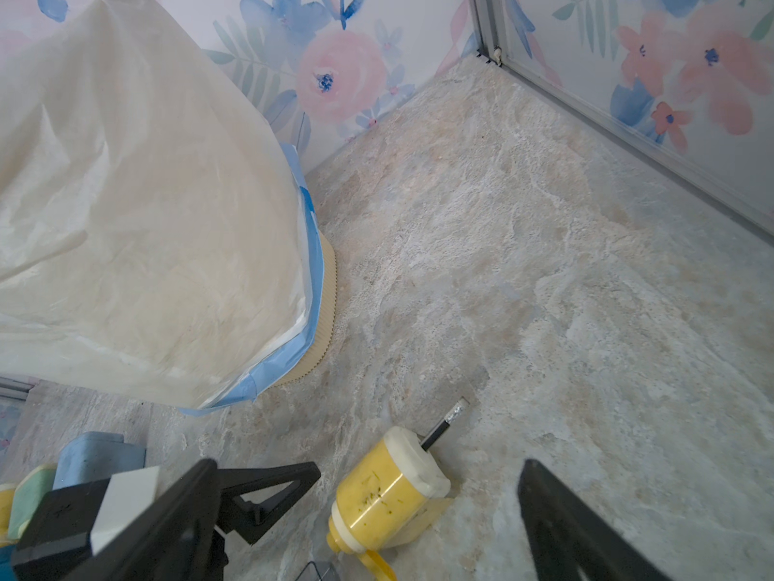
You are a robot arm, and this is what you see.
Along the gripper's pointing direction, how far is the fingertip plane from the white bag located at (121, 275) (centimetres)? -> 11.3 cm in the pointing direction.
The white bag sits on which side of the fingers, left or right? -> Left, that's it.
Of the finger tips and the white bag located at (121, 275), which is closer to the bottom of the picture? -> The finger tips are nearer the bottom of the picture than the white bag located at (121, 275).
